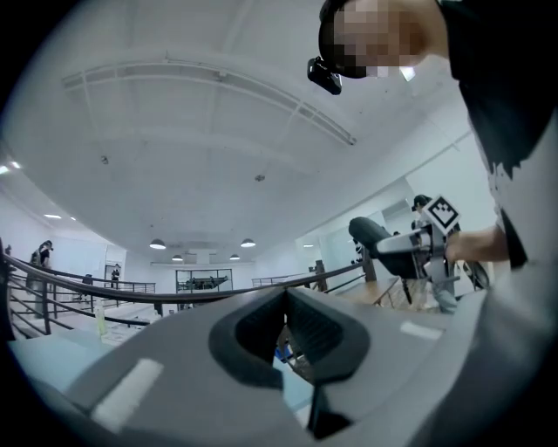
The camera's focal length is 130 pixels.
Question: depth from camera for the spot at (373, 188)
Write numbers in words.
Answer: Two hundred thirty-nine centimetres.

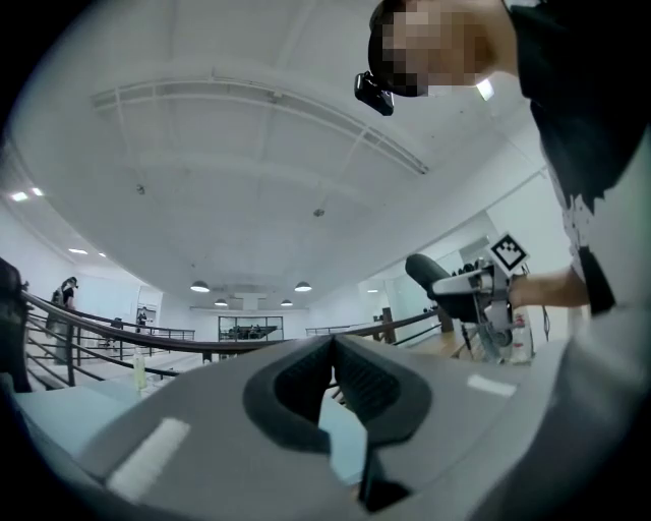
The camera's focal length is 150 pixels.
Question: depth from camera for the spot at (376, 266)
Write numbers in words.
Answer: Three hundred eighty-seven centimetres.

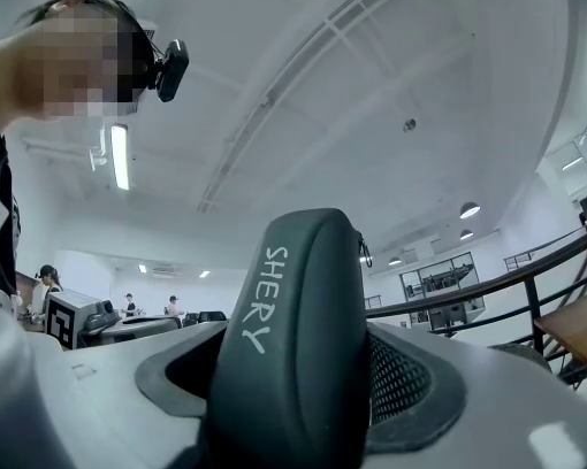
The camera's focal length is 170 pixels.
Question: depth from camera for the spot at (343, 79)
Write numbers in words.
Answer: One hundred eighty-eight centimetres.

